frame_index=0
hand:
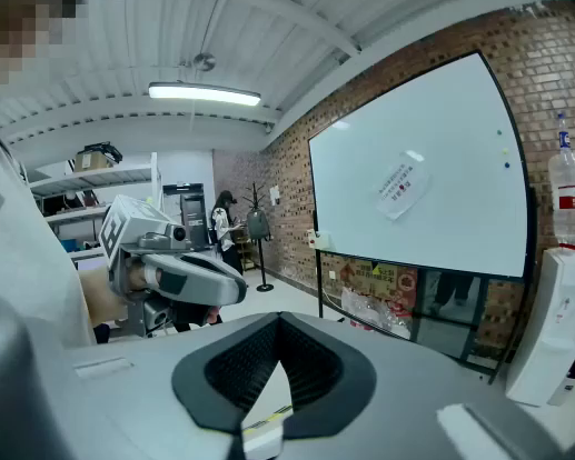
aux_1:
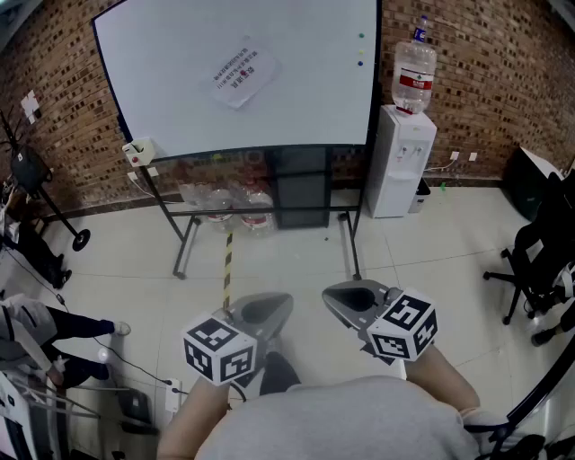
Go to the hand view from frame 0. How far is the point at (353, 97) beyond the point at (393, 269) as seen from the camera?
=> Depth difference is 0.43 meters.
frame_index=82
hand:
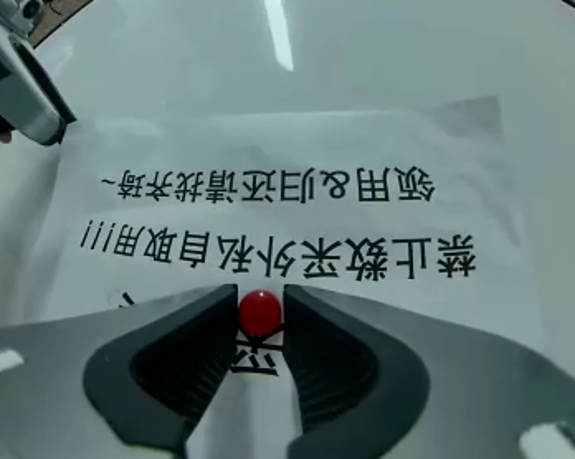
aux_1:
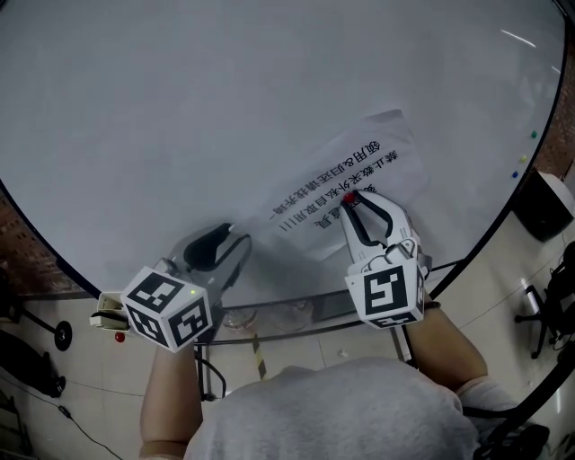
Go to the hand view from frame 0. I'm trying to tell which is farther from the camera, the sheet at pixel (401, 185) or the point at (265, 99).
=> Farther: the point at (265, 99)
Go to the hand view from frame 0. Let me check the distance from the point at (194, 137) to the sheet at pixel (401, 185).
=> Approximately 2.76 meters.
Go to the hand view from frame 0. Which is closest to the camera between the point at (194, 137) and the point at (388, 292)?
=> That would be the point at (388, 292).
